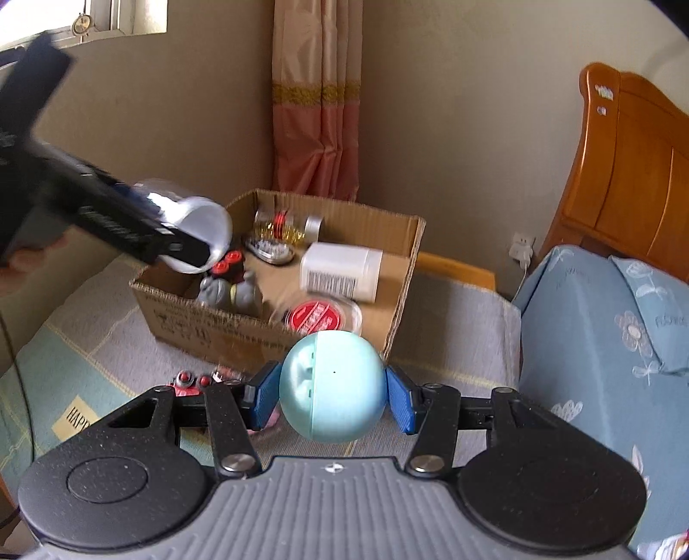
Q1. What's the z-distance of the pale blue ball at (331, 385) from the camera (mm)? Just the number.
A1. 120

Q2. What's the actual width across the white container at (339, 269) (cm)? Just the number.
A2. 8.2

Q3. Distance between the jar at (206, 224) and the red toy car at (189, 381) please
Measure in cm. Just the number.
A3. 13.6

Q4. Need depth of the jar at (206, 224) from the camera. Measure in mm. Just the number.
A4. 201

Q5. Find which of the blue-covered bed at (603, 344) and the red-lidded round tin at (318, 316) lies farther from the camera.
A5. blue-covered bed

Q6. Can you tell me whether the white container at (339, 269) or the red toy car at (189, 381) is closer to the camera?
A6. red toy car

